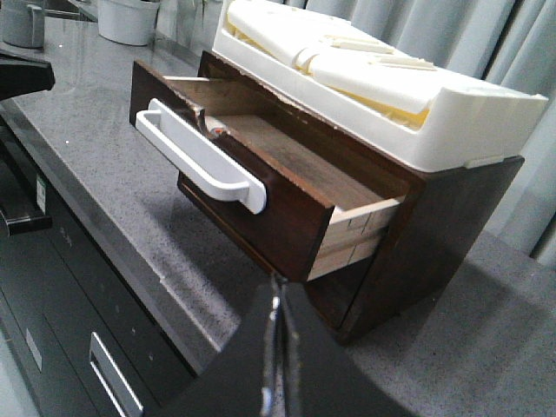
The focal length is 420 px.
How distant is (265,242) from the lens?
0.359m

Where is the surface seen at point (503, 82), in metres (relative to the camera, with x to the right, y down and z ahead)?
(0.398, -0.209, 0.769)

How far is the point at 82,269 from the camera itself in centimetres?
65.9

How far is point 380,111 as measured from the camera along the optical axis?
385 mm

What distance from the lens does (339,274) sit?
43.2 centimetres

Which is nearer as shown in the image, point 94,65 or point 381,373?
point 381,373

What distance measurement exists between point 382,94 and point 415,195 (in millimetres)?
93

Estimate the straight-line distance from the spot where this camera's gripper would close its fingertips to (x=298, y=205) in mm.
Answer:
207

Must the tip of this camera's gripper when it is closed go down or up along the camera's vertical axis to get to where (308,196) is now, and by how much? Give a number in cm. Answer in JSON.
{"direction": "up", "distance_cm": 3.4}

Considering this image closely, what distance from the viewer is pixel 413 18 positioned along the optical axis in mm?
865

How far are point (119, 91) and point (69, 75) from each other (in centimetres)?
11.1

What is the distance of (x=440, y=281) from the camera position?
0.575 m

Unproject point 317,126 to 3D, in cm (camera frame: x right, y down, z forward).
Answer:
(3.6, -7.3, 42.5)

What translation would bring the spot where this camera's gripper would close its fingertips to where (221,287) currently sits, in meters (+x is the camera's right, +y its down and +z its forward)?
(-0.068, 0.068, 0.365)

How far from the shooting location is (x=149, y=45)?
50.02 inches

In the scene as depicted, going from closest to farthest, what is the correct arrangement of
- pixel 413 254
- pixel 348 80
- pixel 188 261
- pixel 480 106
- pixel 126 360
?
pixel 480 106, pixel 348 80, pixel 413 254, pixel 188 261, pixel 126 360

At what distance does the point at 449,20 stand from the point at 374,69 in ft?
1.894

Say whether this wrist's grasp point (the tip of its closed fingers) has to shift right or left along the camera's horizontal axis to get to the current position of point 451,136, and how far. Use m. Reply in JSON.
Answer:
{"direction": "right", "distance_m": 0.143}

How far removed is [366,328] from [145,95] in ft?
1.166

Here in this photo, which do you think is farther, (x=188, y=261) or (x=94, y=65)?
(x=94, y=65)

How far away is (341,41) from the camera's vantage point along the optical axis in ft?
1.609

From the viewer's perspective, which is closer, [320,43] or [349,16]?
[320,43]

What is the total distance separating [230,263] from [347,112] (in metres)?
0.235

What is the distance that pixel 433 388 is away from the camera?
442mm

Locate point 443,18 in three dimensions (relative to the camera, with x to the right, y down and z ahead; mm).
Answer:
(322, -359, 852)

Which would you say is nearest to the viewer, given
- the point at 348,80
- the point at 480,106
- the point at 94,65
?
the point at 480,106

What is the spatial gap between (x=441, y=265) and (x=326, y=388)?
0.509m
